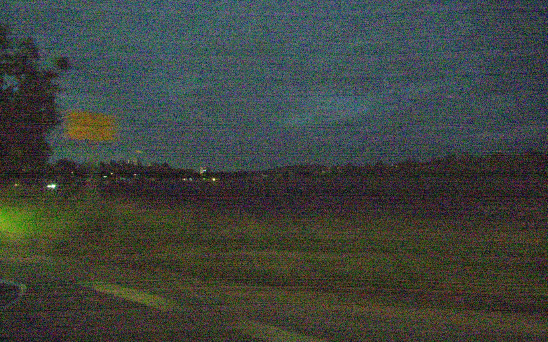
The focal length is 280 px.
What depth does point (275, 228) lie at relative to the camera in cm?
1183

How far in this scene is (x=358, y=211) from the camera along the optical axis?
631 inches

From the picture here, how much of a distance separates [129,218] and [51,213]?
2.56m

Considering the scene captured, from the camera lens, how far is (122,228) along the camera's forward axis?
5.35m

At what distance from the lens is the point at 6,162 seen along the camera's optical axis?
22.8m

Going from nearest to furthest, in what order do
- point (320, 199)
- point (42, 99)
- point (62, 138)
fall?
point (62, 138) < point (42, 99) < point (320, 199)

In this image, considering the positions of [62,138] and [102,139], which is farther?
[102,139]

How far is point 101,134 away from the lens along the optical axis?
6519mm

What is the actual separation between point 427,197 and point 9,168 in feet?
113

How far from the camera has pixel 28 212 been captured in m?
6.79

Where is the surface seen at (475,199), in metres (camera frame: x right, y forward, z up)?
(13.31, 18.50, -1.50)

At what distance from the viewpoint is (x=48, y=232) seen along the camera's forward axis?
237 inches

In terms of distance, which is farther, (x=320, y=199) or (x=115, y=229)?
(x=320, y=199)

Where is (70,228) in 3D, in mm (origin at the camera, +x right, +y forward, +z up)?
(-4167, 5741, -1023)

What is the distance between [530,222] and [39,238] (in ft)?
45.6

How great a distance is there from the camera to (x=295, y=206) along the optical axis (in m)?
20.2

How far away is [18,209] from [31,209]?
0.66 meters

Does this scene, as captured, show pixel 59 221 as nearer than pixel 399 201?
Yes

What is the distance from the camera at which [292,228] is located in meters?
11.4

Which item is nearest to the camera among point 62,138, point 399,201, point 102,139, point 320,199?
point 62,138

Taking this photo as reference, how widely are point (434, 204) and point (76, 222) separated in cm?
1857

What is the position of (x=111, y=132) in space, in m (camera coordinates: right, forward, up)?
(-3.88, 6.66, 0.99)

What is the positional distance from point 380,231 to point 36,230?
991 cm
